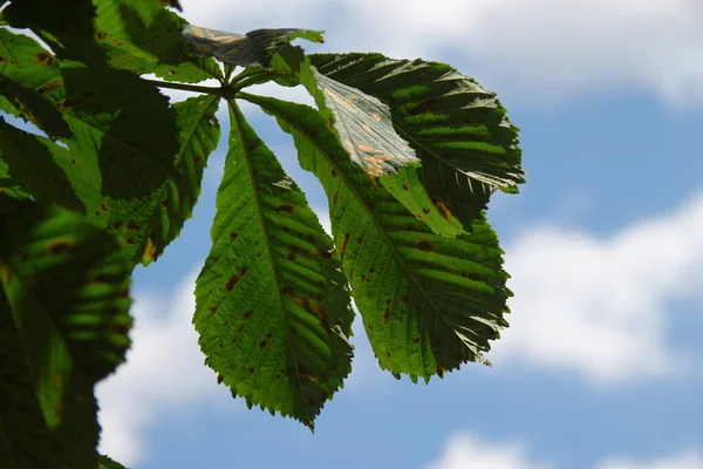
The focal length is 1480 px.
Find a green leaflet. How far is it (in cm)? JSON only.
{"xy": [271, 289], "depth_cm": 78.1}
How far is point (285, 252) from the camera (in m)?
0.78
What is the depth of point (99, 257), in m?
0.56
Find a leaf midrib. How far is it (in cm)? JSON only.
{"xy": [267, 250], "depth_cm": 77.7}
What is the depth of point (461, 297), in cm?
79.2
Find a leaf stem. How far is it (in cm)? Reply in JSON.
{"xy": [192, 88], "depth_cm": 72.2}
